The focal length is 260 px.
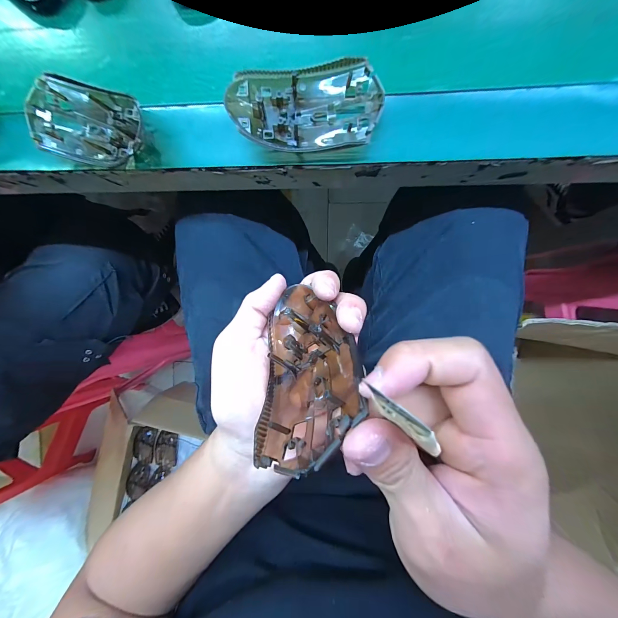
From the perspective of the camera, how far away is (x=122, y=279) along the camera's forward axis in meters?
0.444

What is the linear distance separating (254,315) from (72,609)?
279 millimetres

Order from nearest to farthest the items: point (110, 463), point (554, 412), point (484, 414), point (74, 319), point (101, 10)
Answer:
1. point (484, 414)
2. point (101, 10)
3. point (74, 319)
4. point (554, 412)
5. point (110, 463)

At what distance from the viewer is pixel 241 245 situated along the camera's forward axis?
0.314m

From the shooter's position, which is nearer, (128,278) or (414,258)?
(414,258)

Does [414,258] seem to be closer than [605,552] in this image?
Yes

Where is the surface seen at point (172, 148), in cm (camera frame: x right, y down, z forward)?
(-11.9, -14.0, 23.0)

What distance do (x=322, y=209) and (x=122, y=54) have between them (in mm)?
727

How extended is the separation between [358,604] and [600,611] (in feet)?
0.593

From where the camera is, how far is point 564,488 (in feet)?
2.123

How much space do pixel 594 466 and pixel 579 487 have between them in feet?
0.229

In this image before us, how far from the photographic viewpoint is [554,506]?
0.658 meters

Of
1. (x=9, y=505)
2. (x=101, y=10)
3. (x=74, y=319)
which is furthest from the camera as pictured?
(x=9, y=505)

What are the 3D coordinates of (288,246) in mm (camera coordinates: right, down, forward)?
(-28, -85, 358)

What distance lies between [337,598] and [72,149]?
41.0 cm

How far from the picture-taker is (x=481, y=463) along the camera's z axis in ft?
0.310

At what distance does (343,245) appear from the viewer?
95.0 cm

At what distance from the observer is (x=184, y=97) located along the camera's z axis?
0.229 metres

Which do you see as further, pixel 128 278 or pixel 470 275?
pixel 128 278

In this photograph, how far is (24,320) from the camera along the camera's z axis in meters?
0.375

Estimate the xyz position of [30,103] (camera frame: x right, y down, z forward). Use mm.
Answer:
(-231, -170, 219)

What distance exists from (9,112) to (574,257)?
1360 millimetres

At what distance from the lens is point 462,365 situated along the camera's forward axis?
9.3 centimetres
